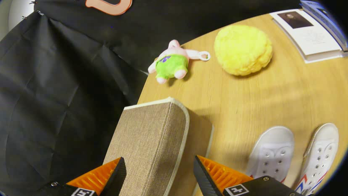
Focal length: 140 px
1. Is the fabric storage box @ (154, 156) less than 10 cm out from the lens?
Nope.
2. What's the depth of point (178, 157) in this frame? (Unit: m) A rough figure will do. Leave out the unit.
0.24
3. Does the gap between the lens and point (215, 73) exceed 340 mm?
Yep.
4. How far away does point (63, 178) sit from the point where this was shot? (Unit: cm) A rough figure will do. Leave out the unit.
58
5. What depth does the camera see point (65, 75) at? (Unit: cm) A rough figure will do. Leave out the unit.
80
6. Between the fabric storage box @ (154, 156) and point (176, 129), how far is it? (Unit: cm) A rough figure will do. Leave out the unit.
7
